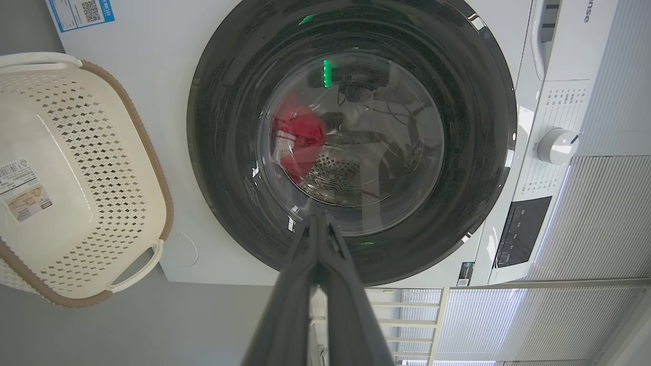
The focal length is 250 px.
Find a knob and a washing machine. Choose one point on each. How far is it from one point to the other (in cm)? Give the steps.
Knob: pixel (557, 146), depth ≈ 34.7 cm
Washing machine: pixel (295, 84), depth ≈ 37.2 cm
Gap across the image ≈ 39.3 cm
Depth gap = 37.2 - 34.7 = 2.5 cm
Total distance = √(gap across the image² + depth gap²) = √(39.3² + 2.5²) = 39.4 cm
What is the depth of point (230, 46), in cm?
30.7
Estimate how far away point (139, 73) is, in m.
0.36
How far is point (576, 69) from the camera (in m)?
0.31
